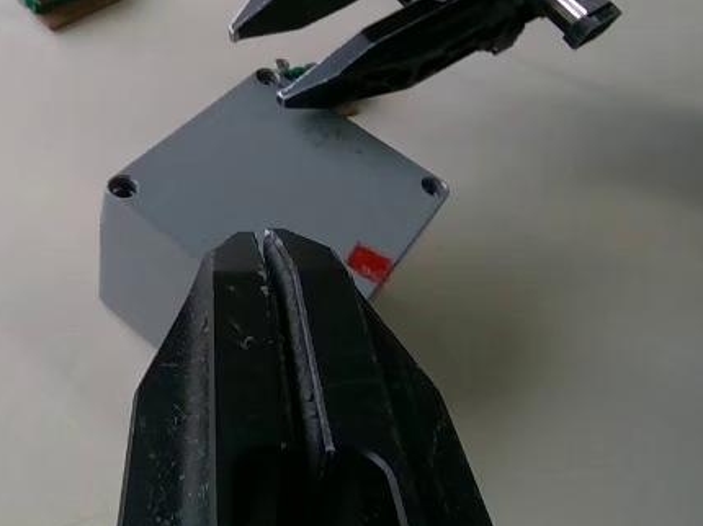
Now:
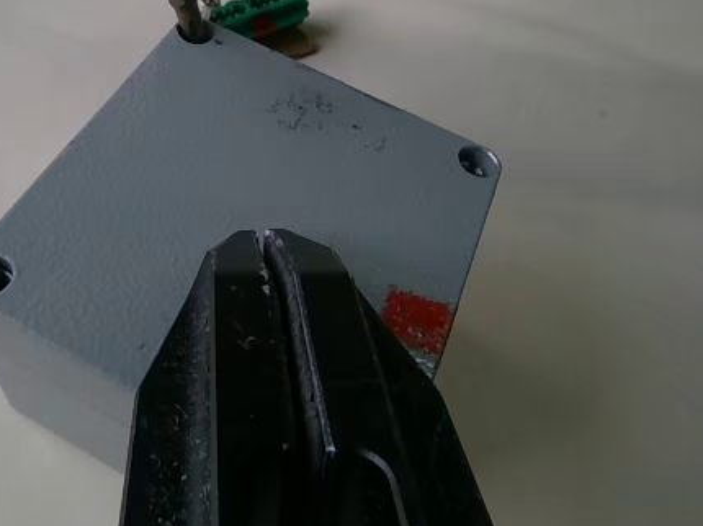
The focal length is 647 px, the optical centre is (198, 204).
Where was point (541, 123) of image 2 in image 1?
[520, 195]
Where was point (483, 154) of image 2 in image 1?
[438, 183]
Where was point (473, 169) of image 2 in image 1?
[431, 192]
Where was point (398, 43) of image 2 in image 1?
[420, 119]
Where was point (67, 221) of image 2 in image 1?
[171, 171]
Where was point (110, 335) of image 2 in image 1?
[186, 233]
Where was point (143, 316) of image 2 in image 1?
[206, 227]
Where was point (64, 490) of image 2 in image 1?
[127, 359]
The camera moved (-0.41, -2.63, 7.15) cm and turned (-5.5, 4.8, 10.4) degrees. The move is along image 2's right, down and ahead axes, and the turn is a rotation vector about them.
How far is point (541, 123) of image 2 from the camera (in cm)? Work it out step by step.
Same point in image 1: (520, 195)
Lens distortion: small
Without the rotation = (520, 195) rotated by (5.5, -4.8, -10.4) degrees = (446, 83)
Disparity in x = 446 − 541 = -95 px
Pixels from centre = 446 − 198 = 248 px
Depth = (focal length × move right − pixels from centre × move ahead) ÷ disparity = (647 × (-0.41) − 248 × 7.15) ÷ (-95) = (-265.27 − 1773.2) ÷ (-95) = -2038.47 ÷ (-95) = 21.5 cm
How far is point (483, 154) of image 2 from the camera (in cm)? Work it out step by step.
Same point in image 1: (438, 183)
Lens distortion: small
Without the rotation = (438, 183) rotated by (5.5, -4.8, -10.4) degrees = (367, 85)
Disparity in x = 367 − 483 = -116 px
Pixels from centre = 367 − 198 = 169 px
Depth = (focal length × move right − pixels from centre × move ahead) ÷ disparity = (647 × (-0.41) − 169 × 7.15) ÷ (-116) = (-265.27 − 1208.35) ÷ (-116) = -1473.62 ÷ (-116) = 12.7 cm
